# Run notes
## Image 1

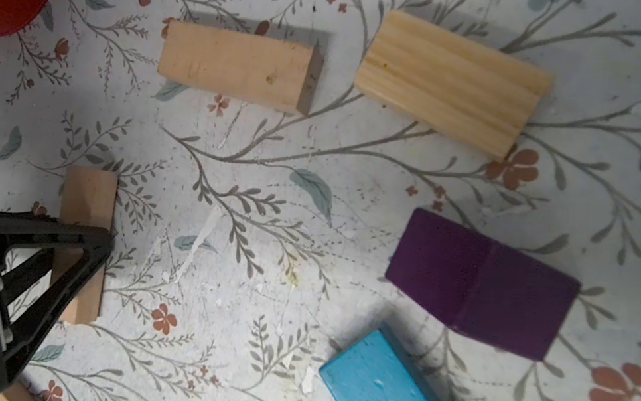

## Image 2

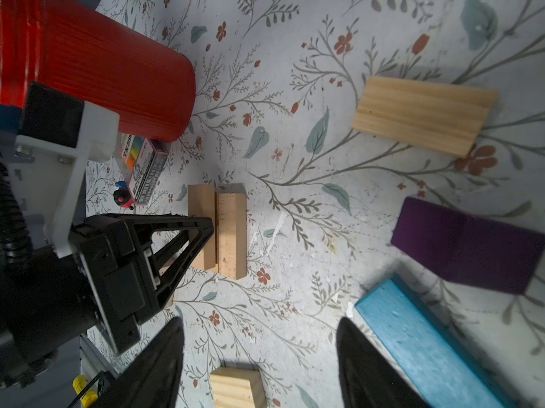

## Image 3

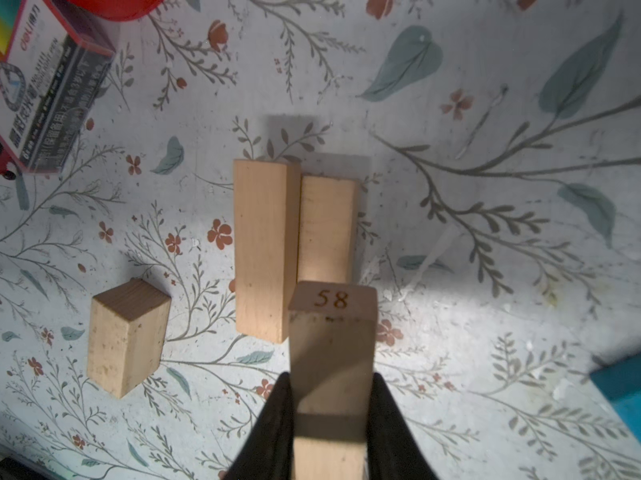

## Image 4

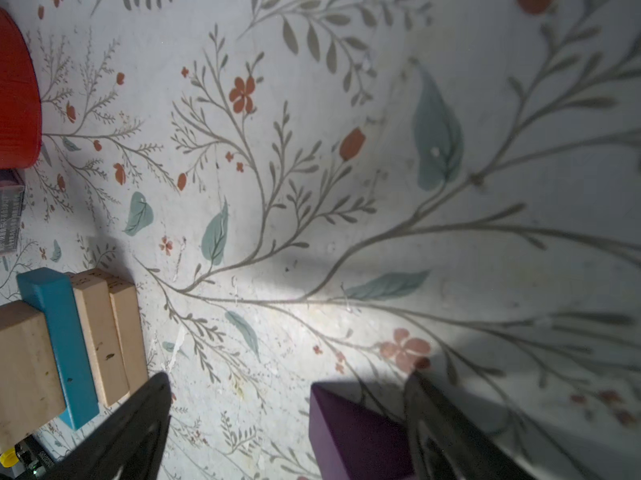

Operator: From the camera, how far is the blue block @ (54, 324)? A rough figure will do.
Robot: 0.13 meters.
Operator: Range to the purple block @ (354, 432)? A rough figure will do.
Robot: 0.10 meters.
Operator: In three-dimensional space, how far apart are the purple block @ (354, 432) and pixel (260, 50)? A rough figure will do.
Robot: 0.13 meters.
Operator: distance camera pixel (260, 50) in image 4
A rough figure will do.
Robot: 0.09 meters.
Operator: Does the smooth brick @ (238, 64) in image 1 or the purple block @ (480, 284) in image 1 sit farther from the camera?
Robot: The smooth brick.
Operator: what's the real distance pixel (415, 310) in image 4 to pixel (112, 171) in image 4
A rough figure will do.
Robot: 0.17 meters.
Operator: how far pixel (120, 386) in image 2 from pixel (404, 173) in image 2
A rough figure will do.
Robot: 0.16 meters.
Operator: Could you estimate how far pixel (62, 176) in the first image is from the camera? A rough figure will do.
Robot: 0.24 meters.
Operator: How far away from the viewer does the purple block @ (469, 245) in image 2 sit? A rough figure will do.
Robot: 0.10 meters.
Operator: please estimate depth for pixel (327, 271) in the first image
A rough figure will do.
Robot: 0.19 meters.
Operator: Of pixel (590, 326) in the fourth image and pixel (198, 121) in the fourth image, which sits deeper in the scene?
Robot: Pixel (198, 121) in the fourth image.
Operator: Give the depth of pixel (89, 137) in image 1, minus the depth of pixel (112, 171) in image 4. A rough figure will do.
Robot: 0.09 meters.
